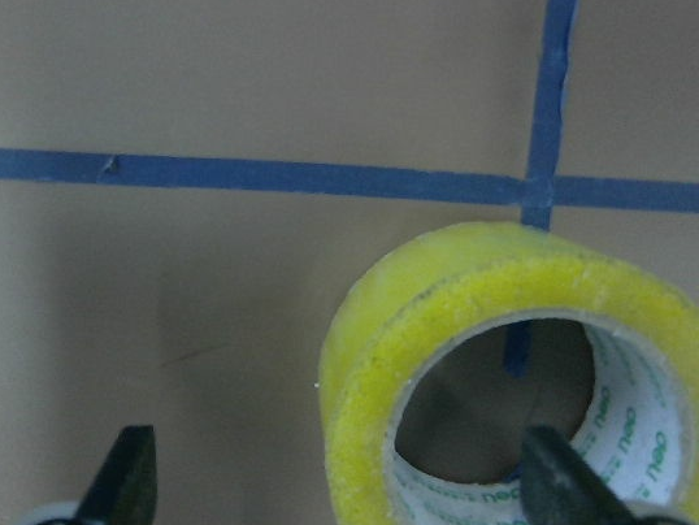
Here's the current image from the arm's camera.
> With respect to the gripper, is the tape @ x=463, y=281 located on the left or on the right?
Right, I think.
